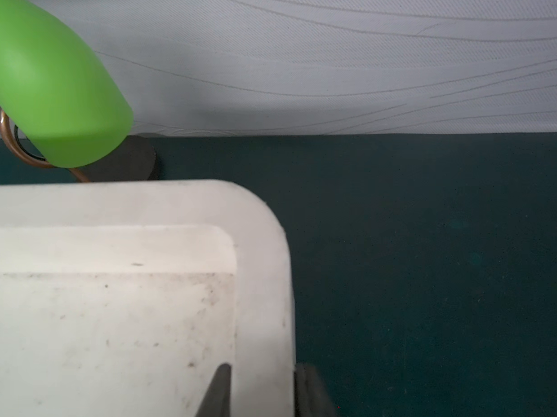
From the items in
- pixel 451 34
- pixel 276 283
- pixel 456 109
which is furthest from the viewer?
pixel 456 109

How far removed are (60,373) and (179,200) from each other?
7.9cm

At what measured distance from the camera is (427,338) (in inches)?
12.88

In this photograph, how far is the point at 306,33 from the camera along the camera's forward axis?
0.376m

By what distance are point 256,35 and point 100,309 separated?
1.187 feet

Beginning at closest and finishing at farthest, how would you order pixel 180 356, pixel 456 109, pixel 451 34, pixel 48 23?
pixel 180 356 < pixel 48 23 < pixel 451 34 < pixel 456 109

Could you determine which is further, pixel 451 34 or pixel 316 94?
pixel 316 94

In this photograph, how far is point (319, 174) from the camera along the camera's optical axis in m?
0.441

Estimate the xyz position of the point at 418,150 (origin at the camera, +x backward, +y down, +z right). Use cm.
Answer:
(-44.8, -7.6, 19.5)

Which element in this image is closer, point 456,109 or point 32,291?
point 32,291

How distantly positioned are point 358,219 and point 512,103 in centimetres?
24.3

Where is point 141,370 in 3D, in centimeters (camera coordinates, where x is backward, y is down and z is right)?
(-10.6, 5.6, -5.0)

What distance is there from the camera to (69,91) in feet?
0.710

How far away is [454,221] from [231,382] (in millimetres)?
386

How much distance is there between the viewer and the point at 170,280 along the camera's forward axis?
119mm

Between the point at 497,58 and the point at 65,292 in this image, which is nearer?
the point at 65,292

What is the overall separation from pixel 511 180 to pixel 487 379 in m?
0.234

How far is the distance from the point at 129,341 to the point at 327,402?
0.251ft

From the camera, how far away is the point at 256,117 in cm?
48.7

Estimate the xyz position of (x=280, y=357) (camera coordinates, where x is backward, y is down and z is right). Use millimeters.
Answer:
(-79, 37, 0)

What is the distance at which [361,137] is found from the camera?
0.468 metres

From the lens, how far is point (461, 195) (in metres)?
0.405

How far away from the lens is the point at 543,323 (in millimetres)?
327
